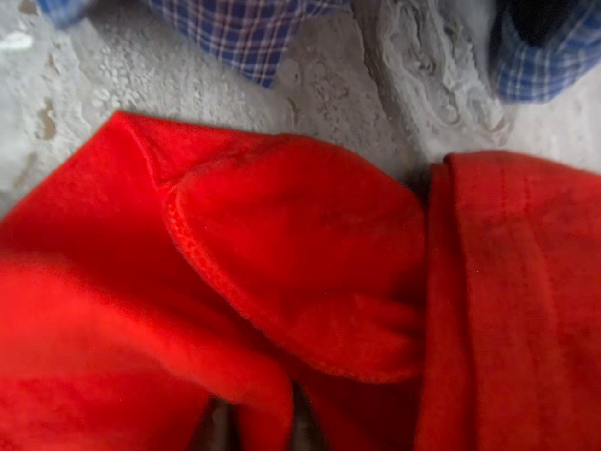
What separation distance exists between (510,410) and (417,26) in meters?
0.136

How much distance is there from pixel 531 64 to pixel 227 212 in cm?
13.7

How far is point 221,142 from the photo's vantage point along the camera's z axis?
9.5 cm

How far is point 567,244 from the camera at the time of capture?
94mm

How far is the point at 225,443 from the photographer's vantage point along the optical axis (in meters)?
0.064

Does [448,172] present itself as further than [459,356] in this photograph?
Yes

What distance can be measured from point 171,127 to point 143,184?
0.019m

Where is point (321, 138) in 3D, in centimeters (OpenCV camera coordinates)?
(0.7, -3.1, 11.7)

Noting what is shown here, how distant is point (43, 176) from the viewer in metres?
0.080

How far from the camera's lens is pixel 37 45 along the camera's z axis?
0.081m

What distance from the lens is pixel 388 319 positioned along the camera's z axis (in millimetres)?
87

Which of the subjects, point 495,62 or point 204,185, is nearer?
point 204,185

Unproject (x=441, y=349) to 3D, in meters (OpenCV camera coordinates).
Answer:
(0.033, 0.028, 0.081)

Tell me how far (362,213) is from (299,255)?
2.7 centimetres

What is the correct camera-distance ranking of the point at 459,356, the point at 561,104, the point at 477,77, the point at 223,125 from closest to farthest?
1. the point at 459,356
2. the point at 223,125
3. the point at 477,77
4. the point at 561,104

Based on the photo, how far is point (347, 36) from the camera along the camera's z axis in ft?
0.415

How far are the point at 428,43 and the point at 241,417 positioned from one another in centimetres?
15.4

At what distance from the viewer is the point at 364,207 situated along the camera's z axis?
0.102m

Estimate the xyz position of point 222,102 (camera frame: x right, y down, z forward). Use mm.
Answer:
(-28, -40, 103)

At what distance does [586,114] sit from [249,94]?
0.179 meters

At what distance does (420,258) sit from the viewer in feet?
0.323

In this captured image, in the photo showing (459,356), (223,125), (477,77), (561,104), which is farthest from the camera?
(561,104)

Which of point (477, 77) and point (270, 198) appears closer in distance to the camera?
point (270, 198)
